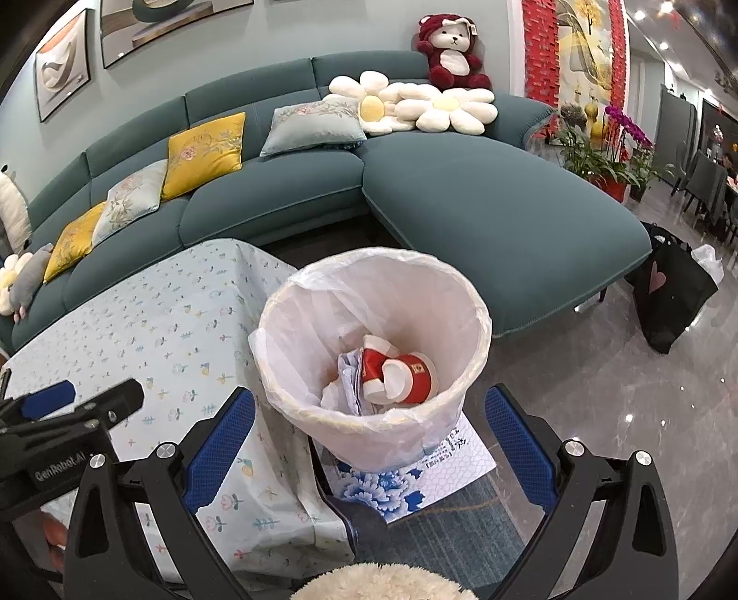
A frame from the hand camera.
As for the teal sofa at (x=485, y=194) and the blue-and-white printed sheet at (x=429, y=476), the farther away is the teal sofa.
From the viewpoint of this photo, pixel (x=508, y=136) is 40.2in away.
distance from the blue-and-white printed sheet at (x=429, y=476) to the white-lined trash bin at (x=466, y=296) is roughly 11.4in
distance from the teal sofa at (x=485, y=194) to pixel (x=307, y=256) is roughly 30.5in
